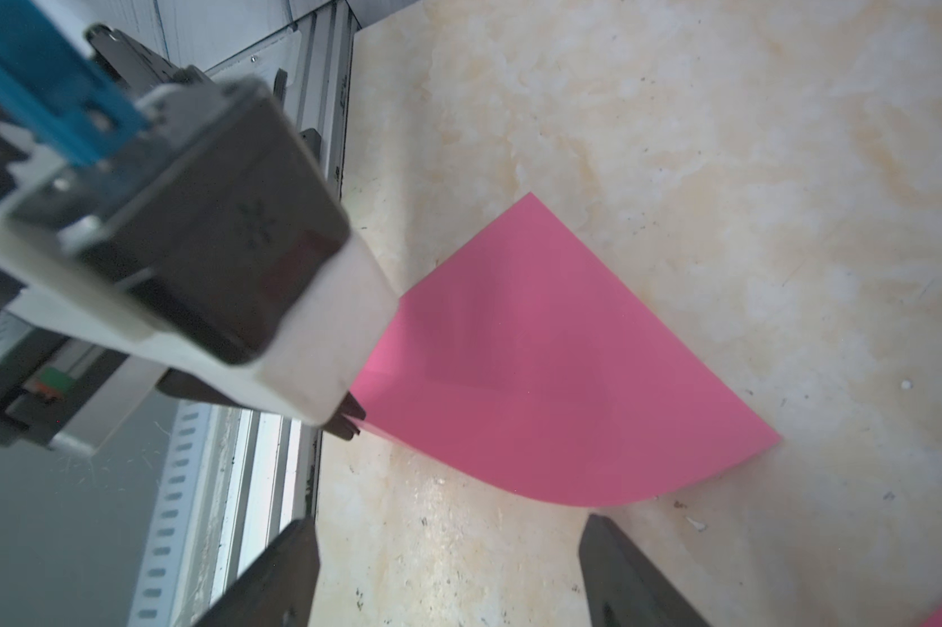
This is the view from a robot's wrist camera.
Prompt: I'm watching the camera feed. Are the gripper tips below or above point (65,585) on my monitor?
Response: Above

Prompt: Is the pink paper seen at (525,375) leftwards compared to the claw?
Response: No

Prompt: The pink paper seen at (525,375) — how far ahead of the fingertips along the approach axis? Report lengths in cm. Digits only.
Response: 12

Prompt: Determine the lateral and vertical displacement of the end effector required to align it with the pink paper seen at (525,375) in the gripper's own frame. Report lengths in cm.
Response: right 4, down 4

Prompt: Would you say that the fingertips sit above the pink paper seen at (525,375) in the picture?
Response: No

